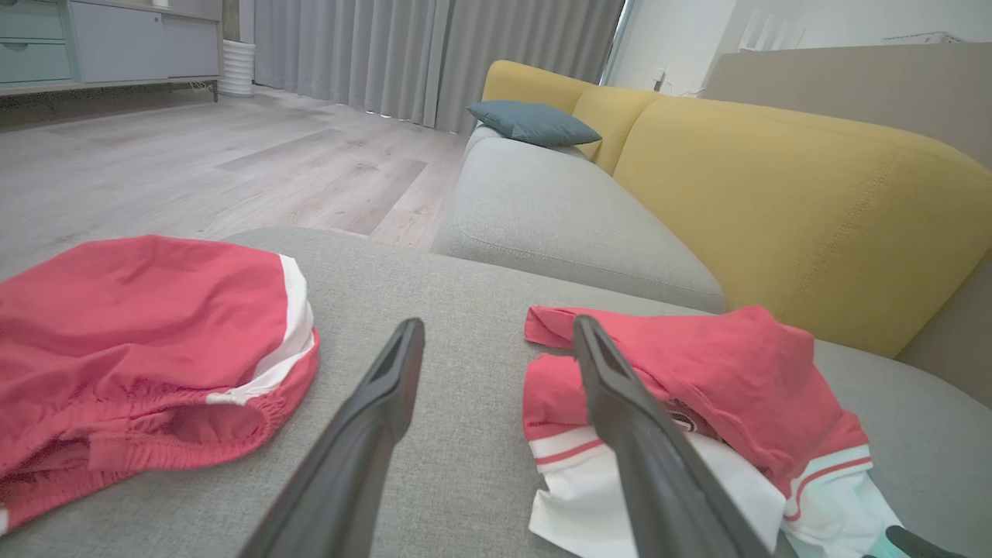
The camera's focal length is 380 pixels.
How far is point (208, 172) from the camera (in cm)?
143.2
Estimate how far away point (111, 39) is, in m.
1.590
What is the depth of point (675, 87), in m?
1.886
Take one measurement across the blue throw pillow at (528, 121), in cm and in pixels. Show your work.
Physical size: about 63.7 cm
Edges: (470, 105), (599, 141)
Apparent size = sqrt((599 - 470)^2 + (141 - 105)^2) = 134 px
